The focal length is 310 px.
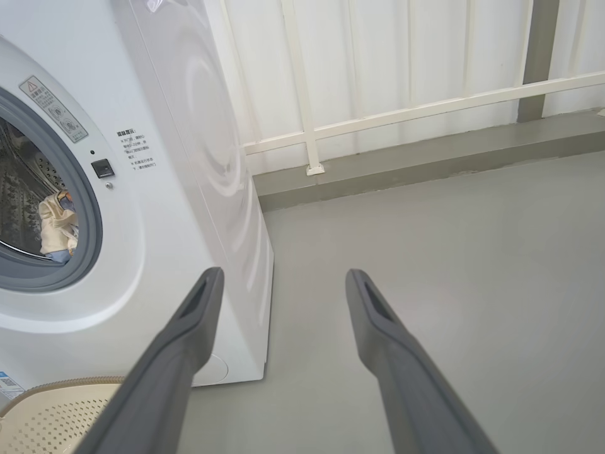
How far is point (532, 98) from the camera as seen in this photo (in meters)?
1.192

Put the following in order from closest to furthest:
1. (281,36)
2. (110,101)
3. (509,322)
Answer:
(110,101) < (509,322) < (281,36)

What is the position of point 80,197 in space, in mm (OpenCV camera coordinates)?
(-287, -39, 370)

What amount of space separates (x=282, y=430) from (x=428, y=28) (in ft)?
3.857

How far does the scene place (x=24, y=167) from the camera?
2.023ft

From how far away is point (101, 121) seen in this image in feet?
1.014

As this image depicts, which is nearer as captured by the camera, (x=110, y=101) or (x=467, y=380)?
(x=110, y=101)

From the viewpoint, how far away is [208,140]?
1.554ft

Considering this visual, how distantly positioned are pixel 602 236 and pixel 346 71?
2.703ft

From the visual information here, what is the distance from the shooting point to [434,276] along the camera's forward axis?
0.720 metres

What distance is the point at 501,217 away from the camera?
84.9cm

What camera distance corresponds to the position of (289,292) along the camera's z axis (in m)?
0.760

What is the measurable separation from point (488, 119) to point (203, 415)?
1350mm

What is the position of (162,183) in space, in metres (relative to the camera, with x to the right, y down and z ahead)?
(-0.166, -0.052, 0.348)

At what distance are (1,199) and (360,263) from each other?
796mm

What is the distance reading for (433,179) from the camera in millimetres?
1105

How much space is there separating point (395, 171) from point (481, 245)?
0.409 meters

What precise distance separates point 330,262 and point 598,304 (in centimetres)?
52.3

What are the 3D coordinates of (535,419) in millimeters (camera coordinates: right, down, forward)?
(324, 267, 442)

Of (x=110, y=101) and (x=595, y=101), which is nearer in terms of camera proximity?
(x=110, y=101)

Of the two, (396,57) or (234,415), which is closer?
(234,415)

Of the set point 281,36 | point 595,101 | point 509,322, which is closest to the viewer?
point 509,322

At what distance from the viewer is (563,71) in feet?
3.557
